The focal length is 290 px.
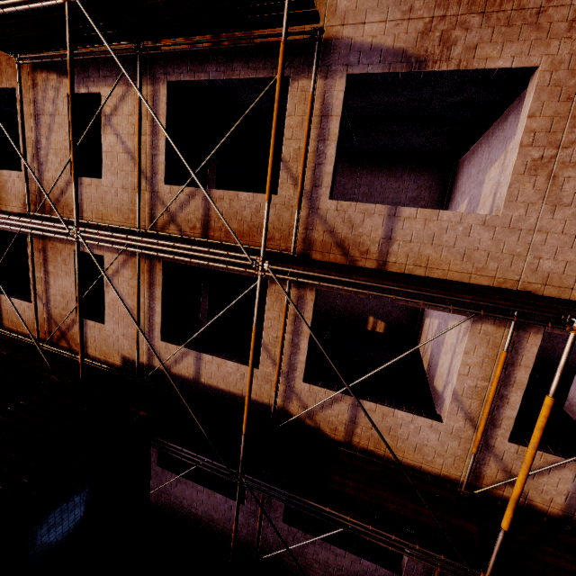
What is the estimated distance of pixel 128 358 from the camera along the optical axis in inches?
324

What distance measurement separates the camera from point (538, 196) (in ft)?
15.1

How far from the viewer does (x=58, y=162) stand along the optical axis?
7848 millimetres

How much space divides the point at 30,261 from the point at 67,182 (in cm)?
303

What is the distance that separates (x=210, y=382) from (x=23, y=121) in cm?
856

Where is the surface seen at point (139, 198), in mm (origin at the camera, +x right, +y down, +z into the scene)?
(-3540, -2141, 6887)

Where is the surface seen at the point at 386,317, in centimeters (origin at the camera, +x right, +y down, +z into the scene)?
(462, 137, 1350)

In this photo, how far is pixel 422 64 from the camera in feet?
15.8

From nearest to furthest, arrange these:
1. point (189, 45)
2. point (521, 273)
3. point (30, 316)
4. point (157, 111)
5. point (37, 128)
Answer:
point (521, 273) < point (189, 45) < point (157, 111) < point (37, 128) < point (30, 316)

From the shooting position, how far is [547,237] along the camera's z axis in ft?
15.3

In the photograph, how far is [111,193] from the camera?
743 centimetres

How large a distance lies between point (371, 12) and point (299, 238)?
13.2 feet

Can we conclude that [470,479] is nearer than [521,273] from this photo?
No

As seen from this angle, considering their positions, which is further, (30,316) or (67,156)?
(30,316)

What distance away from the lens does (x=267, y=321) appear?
6.57 metres

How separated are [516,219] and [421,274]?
1674 mm

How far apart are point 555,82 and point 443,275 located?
3.24 metres

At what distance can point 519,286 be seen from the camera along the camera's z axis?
4.89 m

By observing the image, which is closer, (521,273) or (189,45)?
(521,273)

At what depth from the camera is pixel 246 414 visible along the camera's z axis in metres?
5.03

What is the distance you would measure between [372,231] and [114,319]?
7.29 meters

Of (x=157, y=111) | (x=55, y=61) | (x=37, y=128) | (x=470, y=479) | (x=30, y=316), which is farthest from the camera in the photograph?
(x=30, y=316)

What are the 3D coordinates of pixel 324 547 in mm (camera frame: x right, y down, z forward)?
(899, 6403, 7102)
